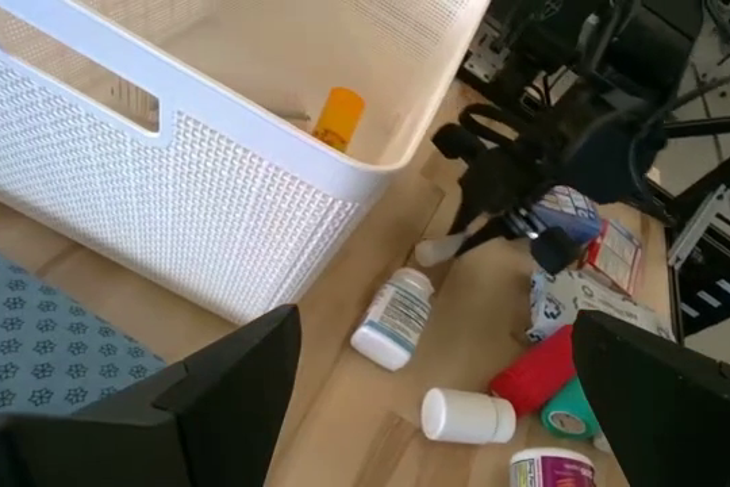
To move the view from the teal roll over to the small white pill bottle at (385, 337), should the frame pan right or left?
left
Which side of the teal roll is its far side from the gripper, right or left, as the camera sees it?
right
